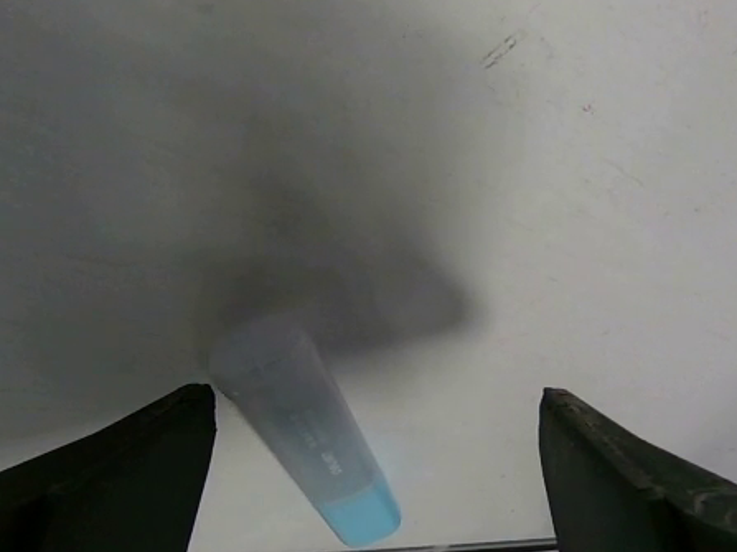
the surface at (564, 424) range from camera	12.0 cm
camera-to-surface at (178, 254) distance	12.1 cm
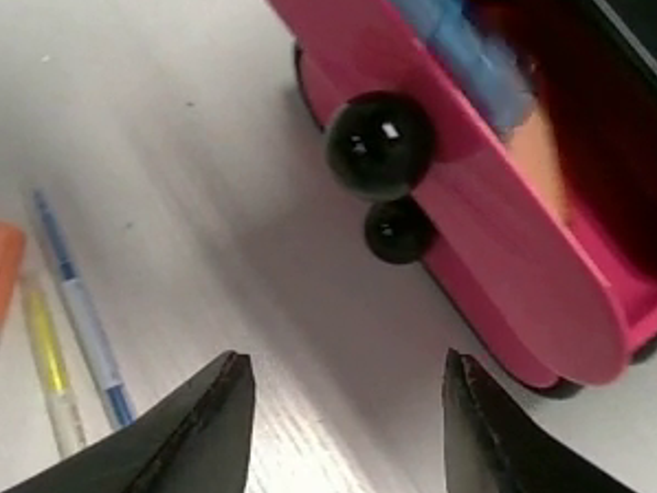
the surface at (515, 84) range from camera	24.9 cm
camera-to-surface at (416, 421) distance	36.9 cm
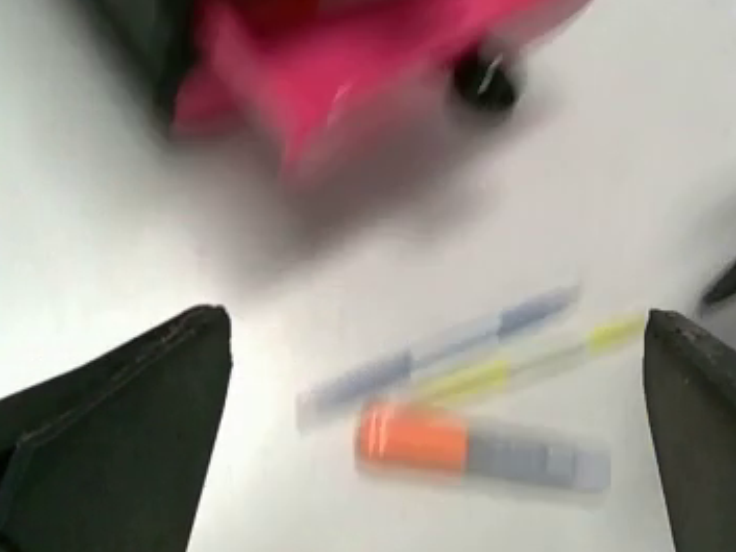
the surface at (599, 53) range from camera	46.2 cm
camera-to-surface at (724, 475) distance	9.9 cm
